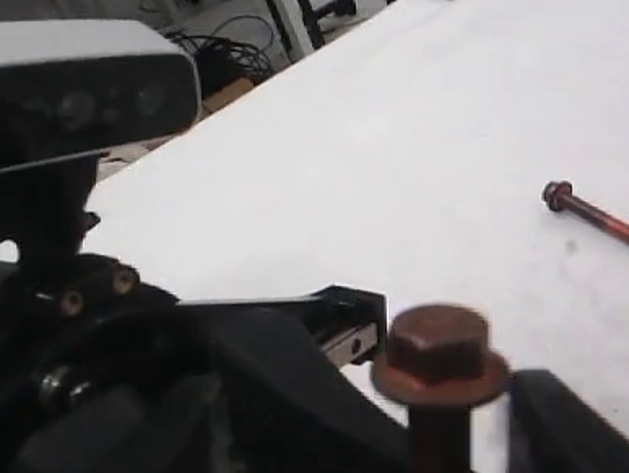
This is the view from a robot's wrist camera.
Along the camera's viewing axis, the loose bolt at [597, 216] is 0.46 m out.
Measured point to point, the spot at [49, 286] and the loose bolt at [597, 216] are 0.36 m apart.
Of the spot at [236, 321] and the spot at [556, 225], the shallower in depth is the spot at [236, 321].
The spot at [590, 366] lies at roughly 0.40 m from the camera.
distance from the spot at [236, 321] to the spot at [556, 225] is roughly 0.36 m
From the viewpoint of this photo, the spot at [49, 286] is 0.17 m away.
